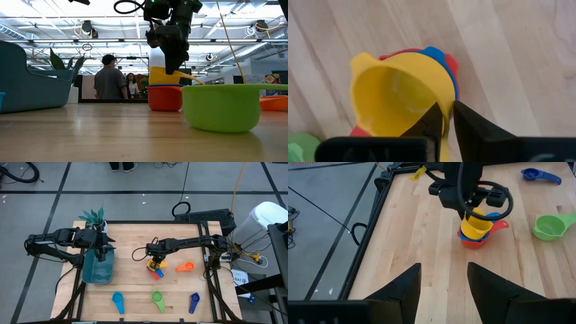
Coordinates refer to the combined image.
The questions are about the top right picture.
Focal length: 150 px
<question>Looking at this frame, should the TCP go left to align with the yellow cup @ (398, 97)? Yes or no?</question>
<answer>yes</answer>
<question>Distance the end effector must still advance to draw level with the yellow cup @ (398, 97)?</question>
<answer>4 cm</answer>
